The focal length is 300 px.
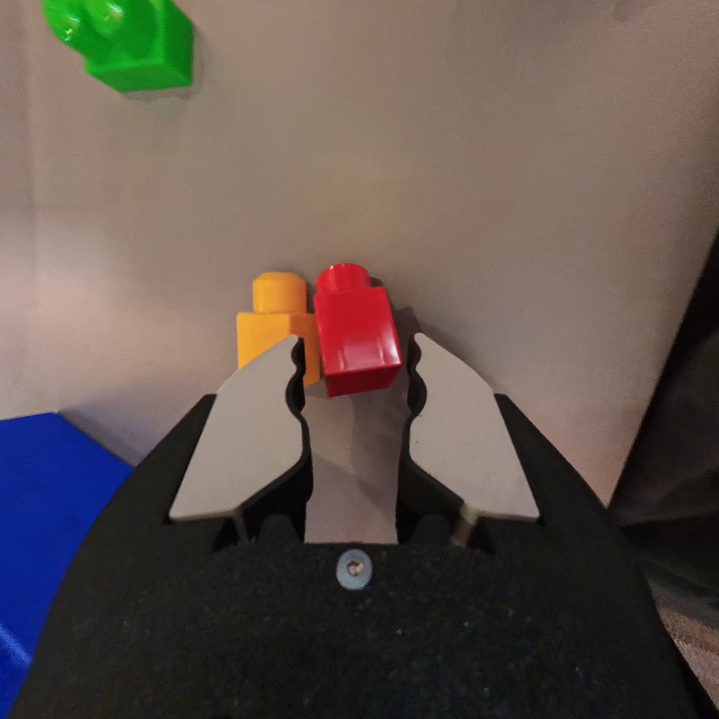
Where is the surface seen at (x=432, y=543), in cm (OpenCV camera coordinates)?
(1.3, 3.4, 5.5)

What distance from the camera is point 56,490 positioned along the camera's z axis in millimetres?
200

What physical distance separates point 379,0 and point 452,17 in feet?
0.119

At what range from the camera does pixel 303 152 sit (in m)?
0.160

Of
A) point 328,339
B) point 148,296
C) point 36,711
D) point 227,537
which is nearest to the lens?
point 36,711

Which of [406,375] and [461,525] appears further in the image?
[406,375]

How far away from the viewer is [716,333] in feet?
0.369

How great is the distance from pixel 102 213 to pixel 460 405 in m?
0.278

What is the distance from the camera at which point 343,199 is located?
156mm

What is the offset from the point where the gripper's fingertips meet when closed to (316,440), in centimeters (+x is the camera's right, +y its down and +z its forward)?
(-2.5, 5.9, 4.0)

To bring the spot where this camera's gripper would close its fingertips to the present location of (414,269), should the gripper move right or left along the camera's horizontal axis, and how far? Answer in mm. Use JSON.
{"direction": "right", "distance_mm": 28}

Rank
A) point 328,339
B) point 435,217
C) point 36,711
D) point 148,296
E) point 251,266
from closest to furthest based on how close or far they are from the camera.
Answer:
point 36,711 < point 328,339 < point 435,217 < point 251,266 < point 148,296

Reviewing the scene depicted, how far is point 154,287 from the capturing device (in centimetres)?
21.1

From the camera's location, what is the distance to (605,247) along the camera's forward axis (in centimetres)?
12.2

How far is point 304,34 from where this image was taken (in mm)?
151

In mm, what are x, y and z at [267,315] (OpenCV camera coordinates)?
(-44, -21, 142)

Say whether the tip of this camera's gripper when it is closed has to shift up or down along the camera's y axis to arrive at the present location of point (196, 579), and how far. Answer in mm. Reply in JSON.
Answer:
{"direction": "down", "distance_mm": 44}

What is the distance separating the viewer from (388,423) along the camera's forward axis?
0.166 metres

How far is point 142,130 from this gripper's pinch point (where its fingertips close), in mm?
202

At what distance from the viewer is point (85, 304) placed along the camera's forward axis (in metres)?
0.238

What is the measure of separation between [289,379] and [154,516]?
4.9 centimetres

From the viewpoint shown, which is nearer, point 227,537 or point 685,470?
point 227,537

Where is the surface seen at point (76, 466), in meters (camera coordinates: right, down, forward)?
(-0.210, 0.080, 0.224)

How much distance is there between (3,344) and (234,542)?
0.389 m

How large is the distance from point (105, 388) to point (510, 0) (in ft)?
1.112

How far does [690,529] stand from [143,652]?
23.9 centimetres

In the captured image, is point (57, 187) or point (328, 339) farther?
point (57, 187)
